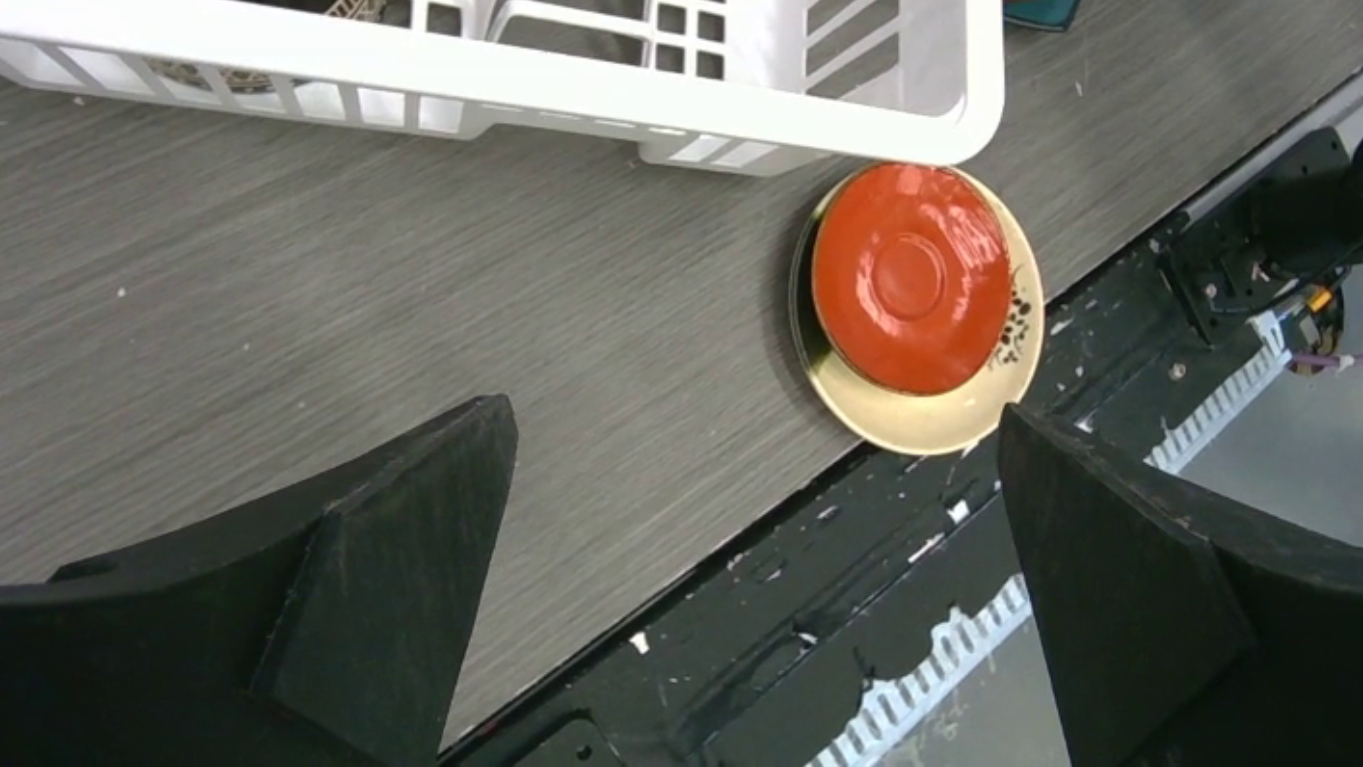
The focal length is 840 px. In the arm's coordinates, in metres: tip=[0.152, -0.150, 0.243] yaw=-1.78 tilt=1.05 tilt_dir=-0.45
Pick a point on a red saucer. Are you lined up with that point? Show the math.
Red saucer: at (912, 261)
Where the gripper would land, going straight down: (550, 412)
Offset right in the picture: about 0.176 m
Offset up in the picture: about 0.077 m
Picture right, in the arm's axes = (cos(yaw), sin(yaw)) = (cos(-1.78), sin(-1.78)) = (-0.208, -0.978)
Picture up, in the arm's axes = (-sin(yaw), cos(yaw)) = (0.978, -0.208)
Move = offset right * picture right + offset up * picture up = 0.176 * (-0.208, -0.978) + 0.077 * (0.978, -0.208) = (0.039, -0.188) m
New position = tip + move = (0.152, -0.150) + (0.039, -0.188) = (0.191, -0.338) m
Distance to move = sqrt(0.039^2 + (-0.188)^2) = 0.192 m
Lined up (within 0.02 m)? 0.192 >= 0.02, so no
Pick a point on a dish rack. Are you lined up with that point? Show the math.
Dish rack: at (650, 0)
Where the gripper would land, going straight down: (550, 412)
Offset right in the picture: about 0.029 m
Offset up in the picture: about 0.175 m
Picture right, in the arm's axes = (cos(yaw), sin(yaw)) = (cos(-1.78), sin(-1.78)) = (-0.208, -0.978)
Picture up, in the arm's axes = (-sin(yaw), cos(yaw)) = (0.978, -0.208)
Move = offset right * picture right + offset up * picture up = 0.029 * (-0.208, -0.978) + 0.175 * (0.978, -0.208) = (0.165, -0.065) m
New position = tip + move = (0.152, -0.150) + (0.165, -0.065) = (0.317, -0.215) m
Distance to move = sqrt(0.165^2 + (-0.065)^2) = 0.177 m
Lined up (within 0.02 m)? 0.177 >= 0.02, so no
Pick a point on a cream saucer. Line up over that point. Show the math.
Cream saucer: at (912, 424)
Where the gripper would land, going straight down: (550, 412)
Offset right in the picture: about 0.177 m
Offset up in the picture: about -0.005 m
Picture right, in the arm's axes = (cos(yaw), sin(yaw)) = (cos(-1.78), sin(-1.78)) = (-0.208, -0.978)
Picture up, in the arm's axes = (-sin(yaw), cos(yaw)) = (0.978, -0.208)
Move = offset right * picture right + offset up * picture up = 0.177 * (-0.208, -0.978) + (-0.005) * (0.978, -0.208) = (-0.042, -0.172) m
New position = tip + move = (0.152, -0.150) + (-0.042, -0.172) = (0.110, -0.322) m
Distance to move = sqrt((-0.042)^2 + (-0.172)^2) = 0.177 m
Lined up before the move (within 0.02 m)? 0.177 >= 0.02, so no
